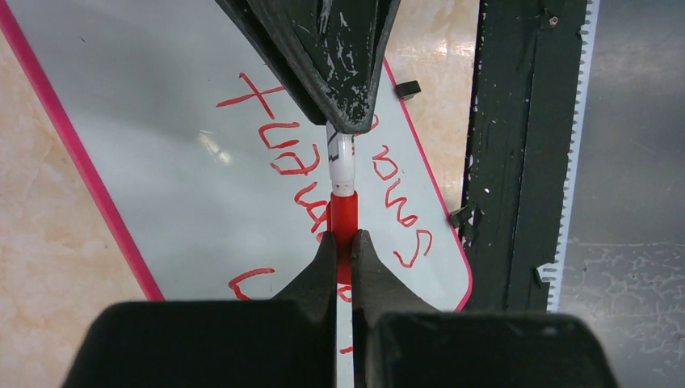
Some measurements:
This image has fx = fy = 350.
Let me know how far beyond the point at (309, 267) the point at (183, 167) sits along the viewing direction.
(A) 9 cm
(B) 14 cm
=> (A) 9 cm
I want to know how far the point at (402, 296) is from the camera.
(A) 8 cm
(B) 22 cm
(C) 13 cm
=> (A) 8 cm
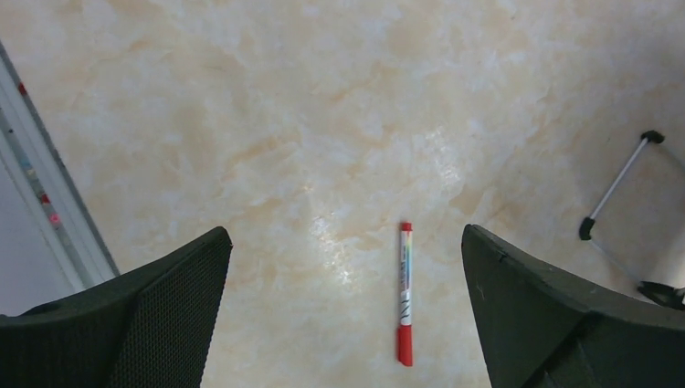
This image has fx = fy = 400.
Let me know how far beyond the point at (173, 309) the point at (458, 373) sits along the viewing direction.
(A) 63 cm
(B) 31 cm
=> (B) 31 cm
I want to know how far the point at (76, 381) is from the camera.
(A) 7 cm
(B) 4 cm
(C) 2 cm
=> (A) 7 cm
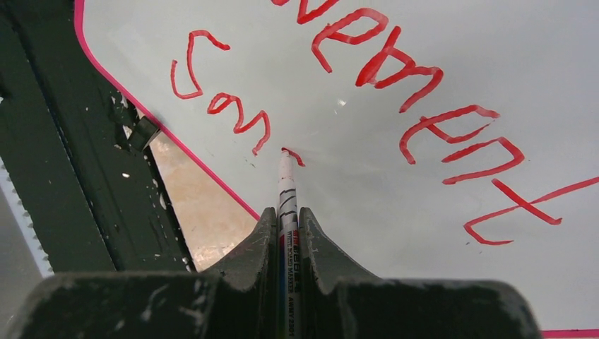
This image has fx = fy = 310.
Let me know how far beyond the point at (434, 204) the point at (119, 34) sits along the viewing direction. [centimetres] No need to be exact.
=> 3 cm
I want to know how far the point at (535, 210) is from the camera.
(A) 14 cm
(B) 54 cm
(C) 27 cm
(D) 107 cm
=> (A) 14 cm
